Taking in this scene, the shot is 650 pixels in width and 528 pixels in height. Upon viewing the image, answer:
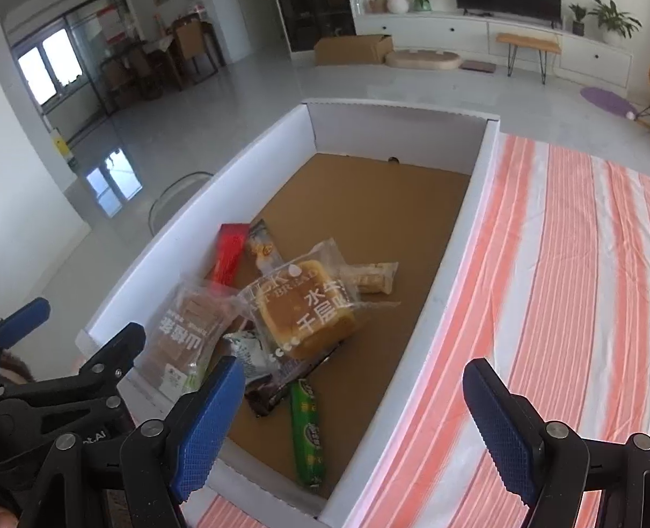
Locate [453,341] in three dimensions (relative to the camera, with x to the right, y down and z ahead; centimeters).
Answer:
(12.3, 7.4, 29.6)

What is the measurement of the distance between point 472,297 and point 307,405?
0.198m

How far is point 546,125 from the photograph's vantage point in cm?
142.1

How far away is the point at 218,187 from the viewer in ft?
1.318

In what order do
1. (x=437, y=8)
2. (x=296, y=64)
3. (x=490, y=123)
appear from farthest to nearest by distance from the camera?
1. (x=296, y=64)
2. (x=437, y=8)
3. (x=490, y=123)

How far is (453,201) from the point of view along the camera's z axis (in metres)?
0.416

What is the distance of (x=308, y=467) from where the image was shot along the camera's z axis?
0.235 metres

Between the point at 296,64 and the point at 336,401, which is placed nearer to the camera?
the point at 336,401

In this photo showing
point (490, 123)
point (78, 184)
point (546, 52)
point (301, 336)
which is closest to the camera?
point (301, 336)

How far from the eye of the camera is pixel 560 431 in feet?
0.206

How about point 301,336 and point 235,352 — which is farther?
point 235,352

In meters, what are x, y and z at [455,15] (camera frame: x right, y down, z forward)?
(1.000, -2.020, 1.951)

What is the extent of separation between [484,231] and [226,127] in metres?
2.265

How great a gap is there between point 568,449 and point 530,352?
0.253 meters

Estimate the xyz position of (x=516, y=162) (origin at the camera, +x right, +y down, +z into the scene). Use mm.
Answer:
(303, -166, 449)

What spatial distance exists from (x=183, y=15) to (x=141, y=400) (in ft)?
15.277

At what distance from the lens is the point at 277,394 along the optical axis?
0.293 metres

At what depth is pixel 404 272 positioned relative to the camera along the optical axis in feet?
1.182

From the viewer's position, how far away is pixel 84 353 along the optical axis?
0.860 feet

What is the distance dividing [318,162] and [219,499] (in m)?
0.497

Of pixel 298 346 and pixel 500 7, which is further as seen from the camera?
pixel 500 7

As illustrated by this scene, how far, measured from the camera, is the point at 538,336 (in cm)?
27.3
